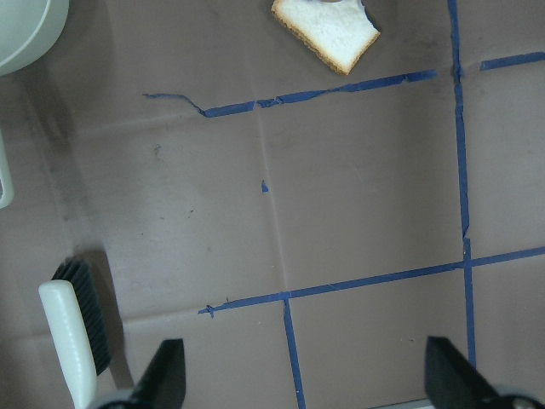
Q: Where's the white-handled brush at 69,297 relative to the claw, left or right?
A: left
Q: Estimate the gripper-frame move that brings the fingertips to the bread at 337,30.
A: right: 5.5 cm, up: 21.4 cm, forward: 29.1 cm
Q: How far must the end effector move forward until its tips are level with the white-handled brush at 69,297?
A: approximately 27.1 cm
